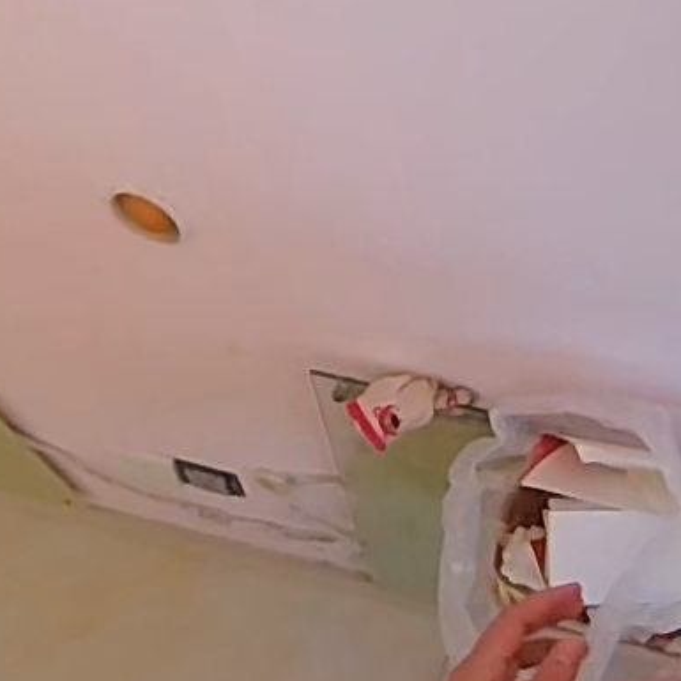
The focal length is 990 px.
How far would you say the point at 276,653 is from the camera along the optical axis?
163.8cm

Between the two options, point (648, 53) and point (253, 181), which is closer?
point (648, 53)

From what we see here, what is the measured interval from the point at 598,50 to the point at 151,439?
0.717 m

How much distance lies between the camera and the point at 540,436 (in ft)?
2.544

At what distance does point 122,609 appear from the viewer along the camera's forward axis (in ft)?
5.377

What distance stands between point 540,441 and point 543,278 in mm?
136

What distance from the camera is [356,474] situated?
40.41 inches

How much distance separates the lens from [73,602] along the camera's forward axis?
5.337 feet

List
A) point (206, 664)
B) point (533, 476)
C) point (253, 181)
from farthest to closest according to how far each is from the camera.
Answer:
point (206, 664), point (253, 181), point (533, 476)

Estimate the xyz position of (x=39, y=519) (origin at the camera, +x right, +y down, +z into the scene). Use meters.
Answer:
(-0.488, 0.295, 1.629)

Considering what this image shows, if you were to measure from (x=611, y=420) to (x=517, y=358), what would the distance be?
4.91 inches

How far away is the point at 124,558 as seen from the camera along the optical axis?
164.6cm

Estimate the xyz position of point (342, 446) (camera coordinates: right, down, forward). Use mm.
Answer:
(2, 106, 977)

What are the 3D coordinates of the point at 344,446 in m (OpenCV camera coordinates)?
(0.004, 0.106, 0.975)

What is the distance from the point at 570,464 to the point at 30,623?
3.846 ft

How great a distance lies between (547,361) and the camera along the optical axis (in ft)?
2.535

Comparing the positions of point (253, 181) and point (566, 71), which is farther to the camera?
point (253, 181)

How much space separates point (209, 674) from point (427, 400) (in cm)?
104.1

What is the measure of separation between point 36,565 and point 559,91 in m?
1.208

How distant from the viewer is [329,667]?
1.624 meters

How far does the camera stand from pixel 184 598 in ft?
5.409

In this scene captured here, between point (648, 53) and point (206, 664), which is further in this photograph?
point (206, 664)

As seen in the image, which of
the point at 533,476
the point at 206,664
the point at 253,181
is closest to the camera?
the point at 533,476
